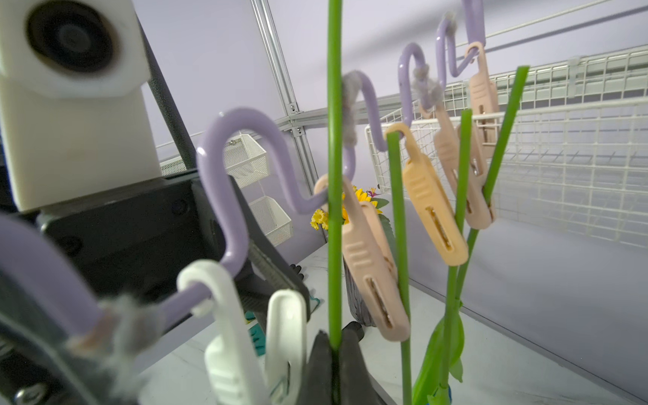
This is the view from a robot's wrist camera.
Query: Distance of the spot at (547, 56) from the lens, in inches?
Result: 10.4 inches
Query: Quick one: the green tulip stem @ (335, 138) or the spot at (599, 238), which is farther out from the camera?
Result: the spot at (599, 238)
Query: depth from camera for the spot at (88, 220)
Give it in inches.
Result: 3.9 inches
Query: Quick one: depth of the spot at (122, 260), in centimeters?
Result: 11.3 centimeters
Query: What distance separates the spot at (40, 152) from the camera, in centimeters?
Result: 9.5 centimeters
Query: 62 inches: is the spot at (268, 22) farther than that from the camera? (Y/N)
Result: N
